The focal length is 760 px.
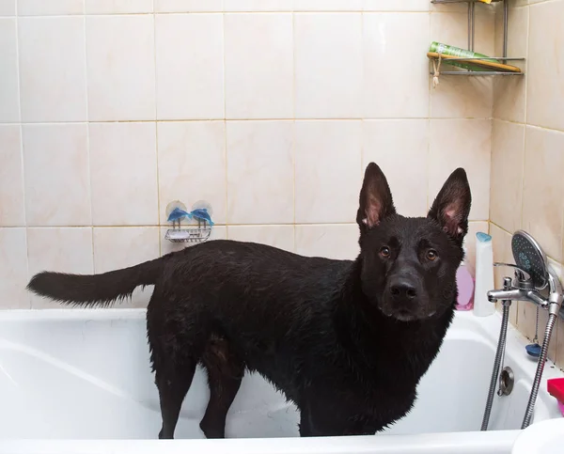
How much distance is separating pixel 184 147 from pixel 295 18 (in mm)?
557

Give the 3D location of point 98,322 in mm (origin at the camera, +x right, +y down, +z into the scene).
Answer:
(-608, 317, 2502)

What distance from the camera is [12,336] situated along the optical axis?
2498 millimetres

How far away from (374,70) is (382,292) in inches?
42.1

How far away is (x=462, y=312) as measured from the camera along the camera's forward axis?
251 cm

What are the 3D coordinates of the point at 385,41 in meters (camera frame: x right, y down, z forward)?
(0.34, -0.61, 2.48)

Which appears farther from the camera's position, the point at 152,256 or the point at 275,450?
the point at 152,256

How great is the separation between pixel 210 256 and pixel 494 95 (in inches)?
43.9

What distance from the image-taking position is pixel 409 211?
2.58m

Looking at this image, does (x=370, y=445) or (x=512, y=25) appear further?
(x=512, y=25)

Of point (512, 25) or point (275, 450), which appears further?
point (512, 25)

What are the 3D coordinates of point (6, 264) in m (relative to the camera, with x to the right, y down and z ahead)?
(-0.94, 0.13, 2.58)

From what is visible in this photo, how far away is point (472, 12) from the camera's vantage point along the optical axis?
8.05 feet

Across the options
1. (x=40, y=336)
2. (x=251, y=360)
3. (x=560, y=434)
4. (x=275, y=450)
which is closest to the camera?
(x=560, y=434)

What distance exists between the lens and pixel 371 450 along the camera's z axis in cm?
156

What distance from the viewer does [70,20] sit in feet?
8.05

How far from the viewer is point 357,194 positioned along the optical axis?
256 centimetres

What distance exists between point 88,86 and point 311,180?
80 cm

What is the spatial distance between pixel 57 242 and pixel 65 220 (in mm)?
79

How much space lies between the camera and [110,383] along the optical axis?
2.48 metres

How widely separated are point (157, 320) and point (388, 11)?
124 cm

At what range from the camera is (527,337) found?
222 centimetres

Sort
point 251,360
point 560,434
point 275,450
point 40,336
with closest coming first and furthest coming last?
point 560,434 < point 275,450 < point 251,360 < point 40,336
